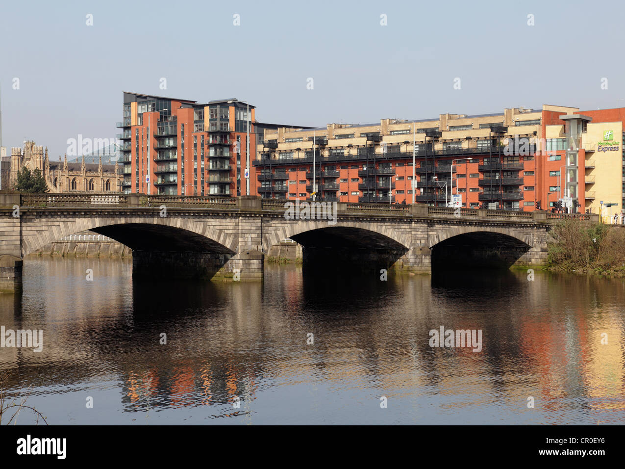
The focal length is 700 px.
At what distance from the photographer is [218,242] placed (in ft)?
193

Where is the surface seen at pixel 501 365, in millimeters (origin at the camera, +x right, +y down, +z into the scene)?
(7877, 5459, 28988)

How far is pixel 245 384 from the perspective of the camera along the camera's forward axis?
83.8 ft

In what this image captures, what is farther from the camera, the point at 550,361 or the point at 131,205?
the point at 131,205

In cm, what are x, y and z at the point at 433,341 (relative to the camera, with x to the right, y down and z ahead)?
(602, 531, 3464)

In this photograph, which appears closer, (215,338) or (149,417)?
(149,417)

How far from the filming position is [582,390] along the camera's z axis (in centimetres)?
2488

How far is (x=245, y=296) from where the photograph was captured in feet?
171

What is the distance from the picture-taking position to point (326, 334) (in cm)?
3675

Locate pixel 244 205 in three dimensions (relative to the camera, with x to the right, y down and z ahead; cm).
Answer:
(-588, -247, 6005)

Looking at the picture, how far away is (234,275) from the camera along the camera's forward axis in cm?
6076

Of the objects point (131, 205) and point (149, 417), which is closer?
point (149, 417)

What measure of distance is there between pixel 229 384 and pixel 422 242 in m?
49.2

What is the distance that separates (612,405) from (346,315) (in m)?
22.6

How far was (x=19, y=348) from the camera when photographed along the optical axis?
3240 cm

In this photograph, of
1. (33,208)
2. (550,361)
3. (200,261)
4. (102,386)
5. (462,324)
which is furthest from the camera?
(200,261)

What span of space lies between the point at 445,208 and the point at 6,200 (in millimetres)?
43780

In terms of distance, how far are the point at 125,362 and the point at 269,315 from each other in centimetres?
1501

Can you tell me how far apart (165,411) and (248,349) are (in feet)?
34.5

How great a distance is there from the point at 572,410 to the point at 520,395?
2162 millimetres

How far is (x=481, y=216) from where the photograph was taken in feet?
251

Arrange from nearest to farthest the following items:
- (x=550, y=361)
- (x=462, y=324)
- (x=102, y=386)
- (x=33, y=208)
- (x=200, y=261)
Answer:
(x=102, y=386), (x=550, y=361), (x=462, y=324), (x=33, y=208), (x=200, y=261)
